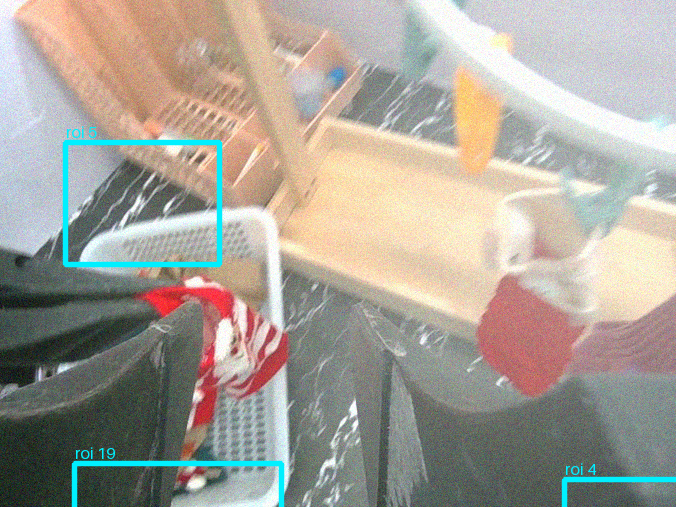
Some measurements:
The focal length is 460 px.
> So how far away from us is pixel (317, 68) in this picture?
0.750 m
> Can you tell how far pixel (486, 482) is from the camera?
0.054 m
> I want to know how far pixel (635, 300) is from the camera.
0.576 m
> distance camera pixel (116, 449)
0.073 m
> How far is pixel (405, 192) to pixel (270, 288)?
0.271 m
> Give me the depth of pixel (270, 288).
0.520 m
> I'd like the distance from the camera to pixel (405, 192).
0.683 m
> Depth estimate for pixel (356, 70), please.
0.770 m
